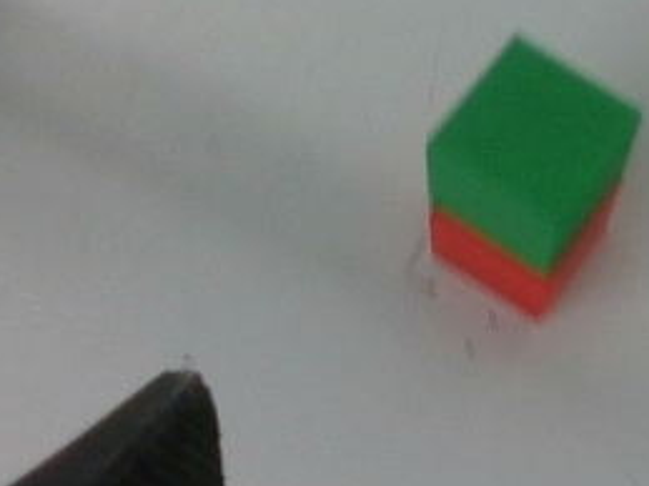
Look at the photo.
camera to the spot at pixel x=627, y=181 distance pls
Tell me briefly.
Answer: Close to 17.5 inches.
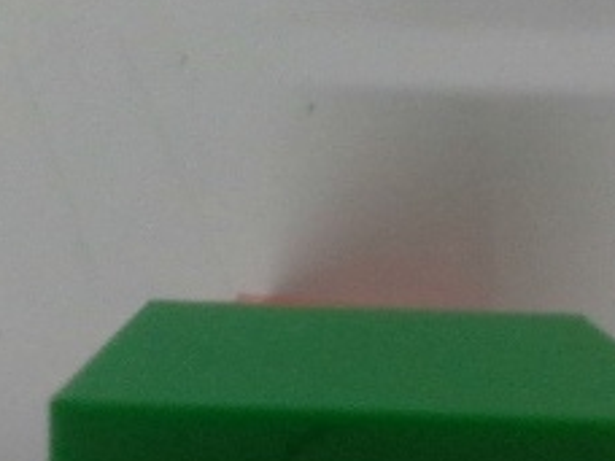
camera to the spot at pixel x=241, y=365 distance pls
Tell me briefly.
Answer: Close to 6.2 inches.
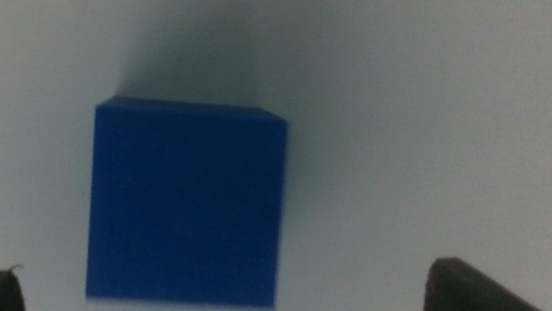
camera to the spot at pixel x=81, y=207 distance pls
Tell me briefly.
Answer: Close to 8.2 inches.
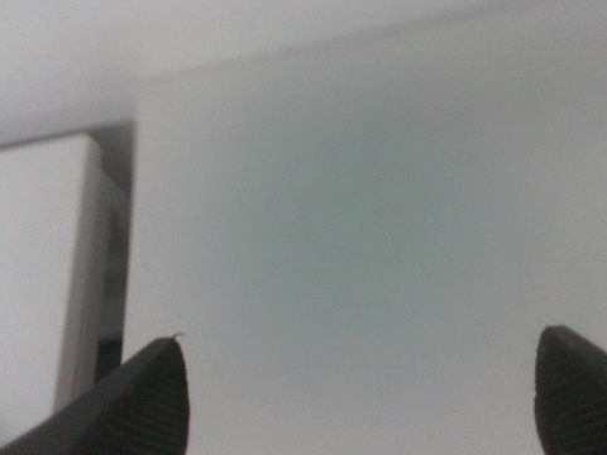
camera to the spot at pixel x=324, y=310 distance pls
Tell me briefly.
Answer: Close to 19.5 inches.
